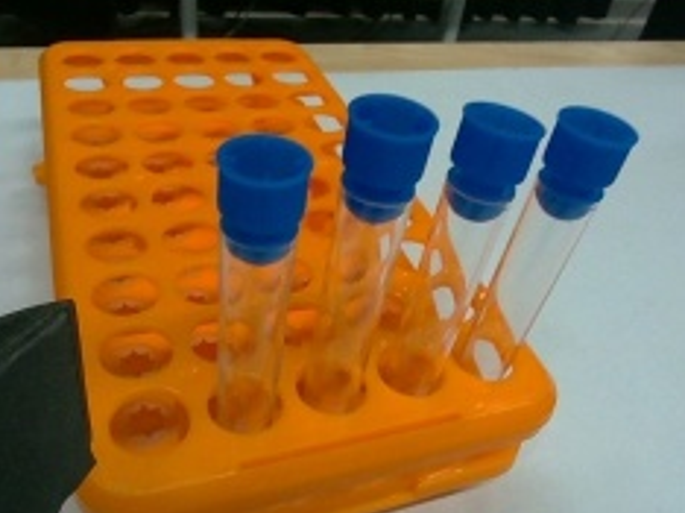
If the robot kept only the left half of the image, would the part of the orange perforated plastic rack at (x=197, y=493) still be visible?
yes
Would the test x > width / 2 evaluate to true for the orange perforated plastic rack at (x=197, y=493)?
no
Would a hand coming straight in from the right edge of the frame pass the test tube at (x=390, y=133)'s horizontal position before reaching the blue cap at (x=264, y=162)'s?
yes
An instruction says 'move ___ from the test tube to reach the blue cap at (x=264, y=162)' in the camera's view. Which word would make it wrong, right or left?
right
